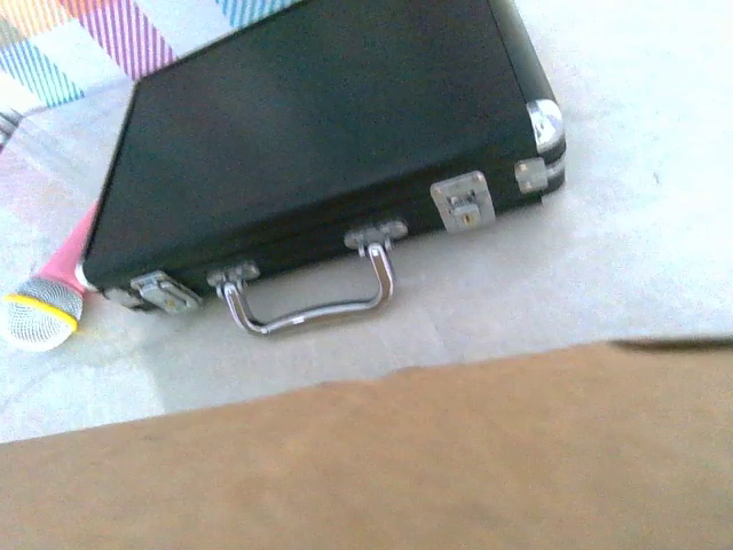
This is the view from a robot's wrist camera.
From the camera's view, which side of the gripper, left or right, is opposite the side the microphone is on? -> Right
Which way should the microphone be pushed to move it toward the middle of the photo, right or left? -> Right
